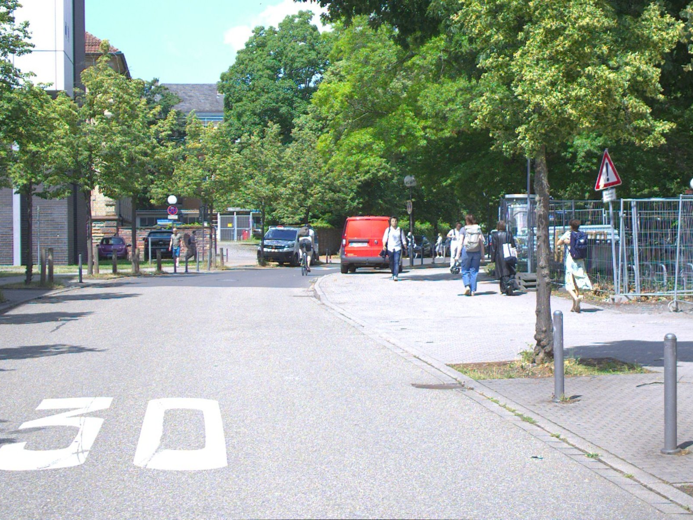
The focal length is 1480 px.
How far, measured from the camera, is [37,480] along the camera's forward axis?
29.0 ft

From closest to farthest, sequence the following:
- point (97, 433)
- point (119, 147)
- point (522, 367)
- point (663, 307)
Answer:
1. point (97, 433)
2. point (522, 367)
3. point (663, 307)
4. point (119, 147)

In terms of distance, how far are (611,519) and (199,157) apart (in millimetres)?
45994

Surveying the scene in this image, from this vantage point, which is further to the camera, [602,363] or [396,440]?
[602,363]

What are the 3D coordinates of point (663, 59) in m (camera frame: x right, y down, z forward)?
(3.17, -1.99, 14.84)

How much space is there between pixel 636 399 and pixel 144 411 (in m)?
4.40

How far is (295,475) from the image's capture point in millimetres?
9346

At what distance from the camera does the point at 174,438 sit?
10.8 meters

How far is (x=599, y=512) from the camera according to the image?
817cm

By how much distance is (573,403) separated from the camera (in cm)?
1281

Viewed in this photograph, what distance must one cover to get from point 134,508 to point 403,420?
14.0 feet

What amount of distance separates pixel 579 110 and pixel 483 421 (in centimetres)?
361

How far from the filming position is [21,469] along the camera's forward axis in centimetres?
932

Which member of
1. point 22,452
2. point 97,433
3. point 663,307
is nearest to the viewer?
point 22,452

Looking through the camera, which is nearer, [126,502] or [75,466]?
[126,502]

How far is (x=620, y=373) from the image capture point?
52.0 ft

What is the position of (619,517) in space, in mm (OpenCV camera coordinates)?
(1499, 1406, 8160)

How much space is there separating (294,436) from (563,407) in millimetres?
2769

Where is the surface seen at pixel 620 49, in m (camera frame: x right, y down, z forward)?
(2.74, -2.09, 14.83)

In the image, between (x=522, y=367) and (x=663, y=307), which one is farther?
(x=663, y=307)

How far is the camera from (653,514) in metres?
8.21

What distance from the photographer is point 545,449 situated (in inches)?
423

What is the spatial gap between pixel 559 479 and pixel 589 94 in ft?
18.8
